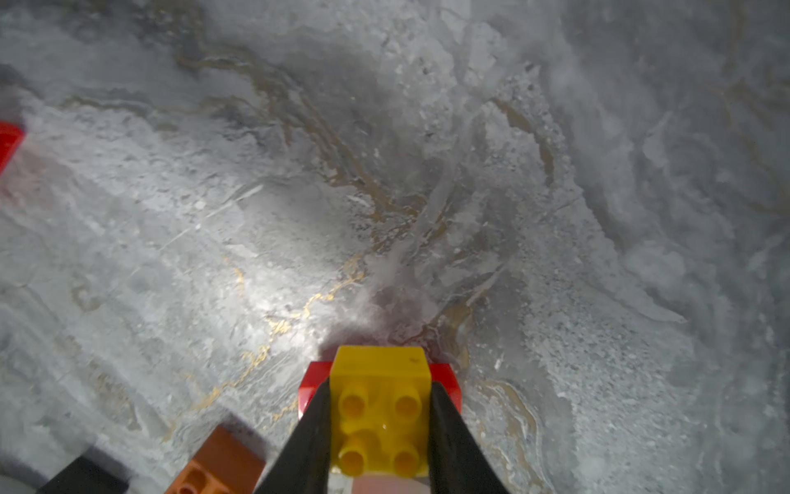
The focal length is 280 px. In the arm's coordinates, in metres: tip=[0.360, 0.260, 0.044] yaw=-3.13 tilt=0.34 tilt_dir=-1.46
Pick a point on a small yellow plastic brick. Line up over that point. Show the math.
Small yellow plastic brick: pixel (379, 378)
Where the gripper would land: (385, 399)
Offset right in the picture ≈ -0.002 m
Offset up in the picture ≈ 0.013 m
Picture right, in the arm's axes = (cos(yaw), sin(yaw)) = (cos(-3.13), sin(-3.13)) = (-1.000, -0.012)
Picture up, in the arm's axes = (-sin(yaw), cos(yaw)) = (0.012, -1.000)
Move = offset right * picture right + offset up * picture up = -0.002 * (-1.000, -0.012) + 0.013 * (0.012, -1.000) = (0.002, -0.013) m
Goal = tip + move = (0.360, 0.260) + (0.002, -0.013) = (0.362, 0.247) m
Length of the move = sqrt(0.002^2 + (-0.013)^2) = 0.013 m
Lined up to begin with (within 0.02 m)? 0.013 < 0.02, so yes
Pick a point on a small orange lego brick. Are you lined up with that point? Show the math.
Small orange lego brick: pixel (223, 469)
Where the gripper would land: (385, 399)
Offset right in the picture ≈ -0.076 m
Offset up in the picture ≈ -0.052 m
Picture right, in the arm's axes = (cos(yaw), sin(yaw)) = (cos(-3.13), sin(-3.13)) = (-1.000, -0.012)
Picture up, in the arm's axes = (-sin(yaw), cos(yaw)) = (0.012, -1.000)
Move = offset right * picture right + offset up * picture up = -0.076 * (-1.000, -0.012) + (-0.052) * (0.012, -1.000) = (0.075, 0.053) m
Goal = tip + move = (0.360, 0.260) + (0.075, 0.053) = (0.435, 0.313) m
Length of the move = sqrt(0.075^2 + 0.053^2) = 0.092 m
Lined up (within 0.02 m)? 0.092 >= 0.02, so no
